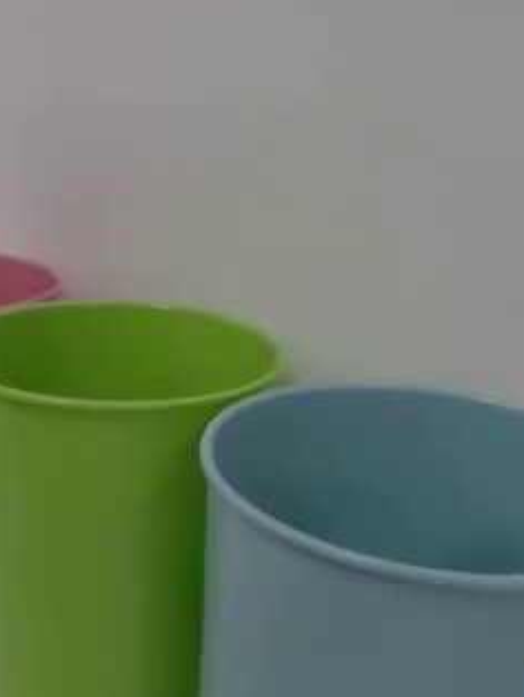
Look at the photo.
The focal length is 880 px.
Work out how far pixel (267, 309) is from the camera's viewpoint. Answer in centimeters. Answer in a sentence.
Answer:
Pixel (267, 309) has a depth from the camera of 49.1 centimeters.
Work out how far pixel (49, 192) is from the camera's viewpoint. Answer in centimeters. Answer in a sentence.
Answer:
Pixel (49, 192) has a depth from the camera of 57.5 centimeters.
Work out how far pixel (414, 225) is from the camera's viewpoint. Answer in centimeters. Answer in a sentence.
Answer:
Pixel (414, 225) has a depth from the camera of 43.0 centimeters.
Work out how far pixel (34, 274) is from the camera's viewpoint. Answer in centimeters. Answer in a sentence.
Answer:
Pixel (34, 274) has a depth from the camera of 57.2 centimeters.
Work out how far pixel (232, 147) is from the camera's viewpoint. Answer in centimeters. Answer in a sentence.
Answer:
Pixel (232, 147) has a depth from the camera of 48.2 centimeters.
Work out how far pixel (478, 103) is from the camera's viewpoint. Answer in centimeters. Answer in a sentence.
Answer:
Pixel (478, 103) has a depth from the camera of 40.2 centimeters.
